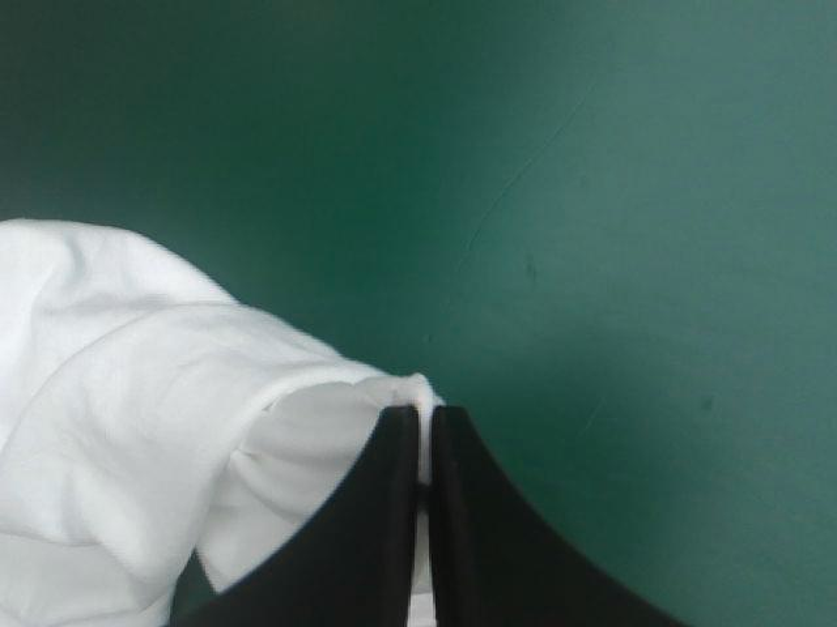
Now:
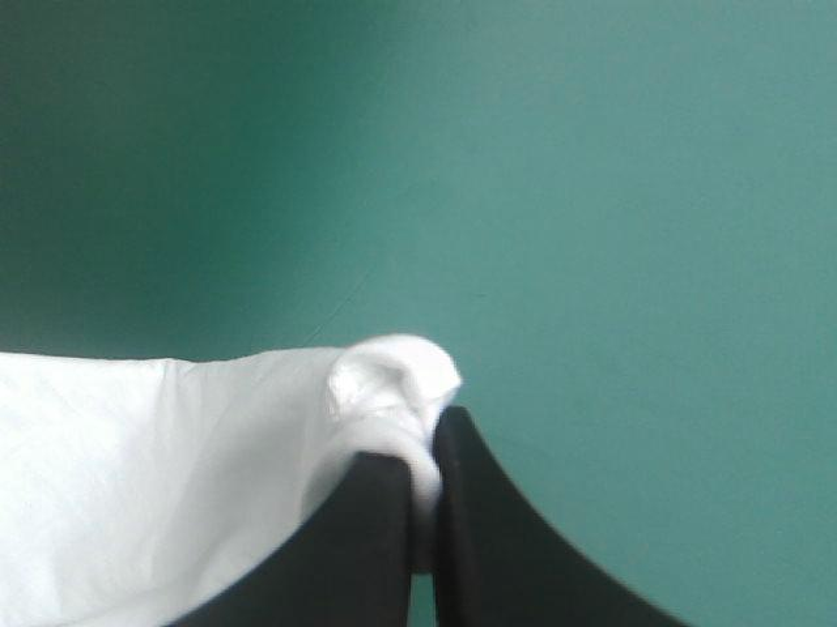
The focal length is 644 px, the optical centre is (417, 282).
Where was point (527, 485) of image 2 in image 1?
[814, 321]
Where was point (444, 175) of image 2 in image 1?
out of view
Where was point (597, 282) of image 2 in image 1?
out of view
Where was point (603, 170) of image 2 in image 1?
out of view
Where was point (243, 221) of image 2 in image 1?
[449, 34]
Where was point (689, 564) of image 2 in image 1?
out of view
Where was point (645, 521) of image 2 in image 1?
out of view
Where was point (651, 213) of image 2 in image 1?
out of view
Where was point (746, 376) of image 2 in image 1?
out of view
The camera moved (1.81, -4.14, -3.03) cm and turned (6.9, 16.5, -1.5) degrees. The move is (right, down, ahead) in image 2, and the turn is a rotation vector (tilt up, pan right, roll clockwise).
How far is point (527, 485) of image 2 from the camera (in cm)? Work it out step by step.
Same point in image 1: (814, 321)
Lens distortion: small
With the camera's turn undone = (814, 321) rotated by (-6.9, -16.5, 1.5) degrees = (593, 398)
Shift in y = 398 − 485 = -87 px
Pixels from centre = 398 − 282 = 116 px
Depth = (focal length × move down − pixels from centre × move ahead) ÷ shift = (644 × (-4.14) − 116 × (-3.03)) ÷ (-87) = (-2666.16 − (-351.48)) ÷ (-87) = -2314.68 ÷ (-87) = 26.6 cm
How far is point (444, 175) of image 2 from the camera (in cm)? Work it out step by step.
Same point in image 1: out of view, so can't triangulate
Depth by eye ≈ 30.6 cm
